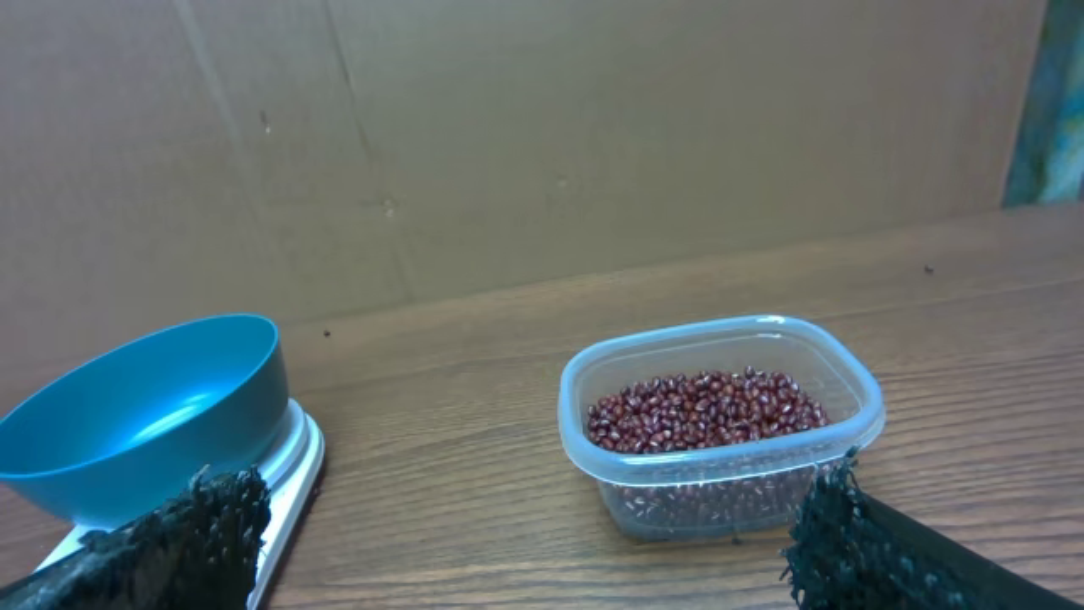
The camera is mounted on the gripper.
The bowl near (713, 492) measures 0.151 m across.
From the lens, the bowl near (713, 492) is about 0.262 m away.
